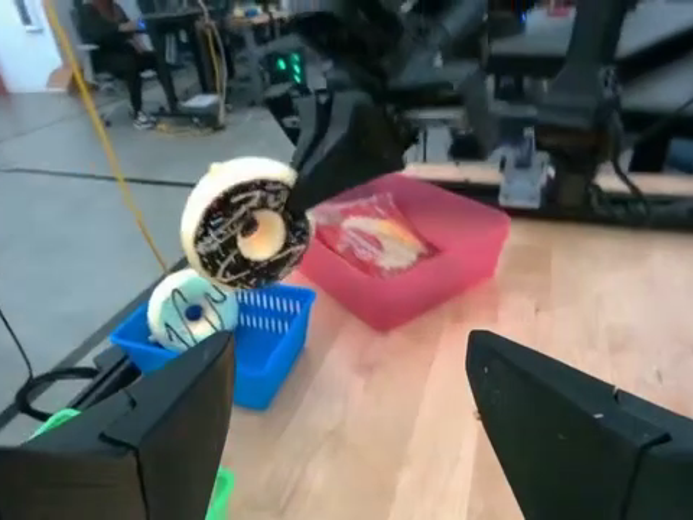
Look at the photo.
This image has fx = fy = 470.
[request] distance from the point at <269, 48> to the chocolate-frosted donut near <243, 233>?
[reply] 479.7 cm.
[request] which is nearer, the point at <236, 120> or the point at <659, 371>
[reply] The point at <659, 371>.
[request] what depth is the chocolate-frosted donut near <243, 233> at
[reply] 28.2 cm.
